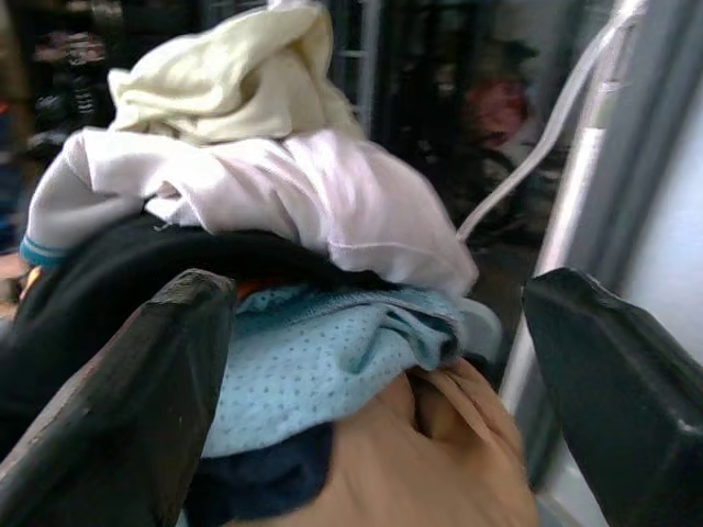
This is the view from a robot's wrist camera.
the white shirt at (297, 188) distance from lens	24.7 centimeters
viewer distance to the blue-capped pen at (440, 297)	Not in view
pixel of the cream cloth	(225, 77)
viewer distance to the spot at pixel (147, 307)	7.4 centimeters
